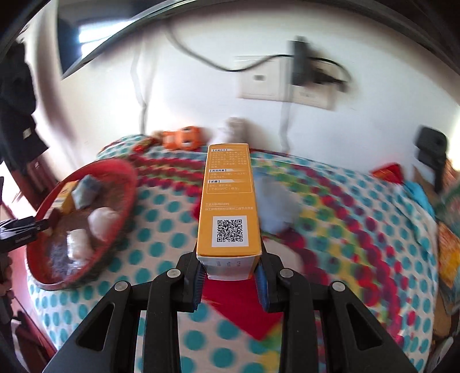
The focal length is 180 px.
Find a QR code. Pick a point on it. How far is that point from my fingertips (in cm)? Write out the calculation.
Where the fingertips would meet: pixel (231, 243), depth ≈ 12.9 cm
QR code: pixel (229, 229), depth ≈ 9.2 cm
Ahead = object depth − fingertip depth = 9.2 − 12.9 = -3.7 cm
Right of the fingertips ≈ -0.1 cm
Down from the fingertips ≈ -1.8 cm
Total distance = √(ahead² + right² + down²) = √((-3.7)² + (-0.1)² + (-1.8)²) = 4.1 cm
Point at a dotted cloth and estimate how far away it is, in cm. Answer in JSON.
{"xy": [213, 334], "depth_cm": 14.0}
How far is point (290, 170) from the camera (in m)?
0.317
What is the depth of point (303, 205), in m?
0.255
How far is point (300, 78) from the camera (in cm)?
19.8
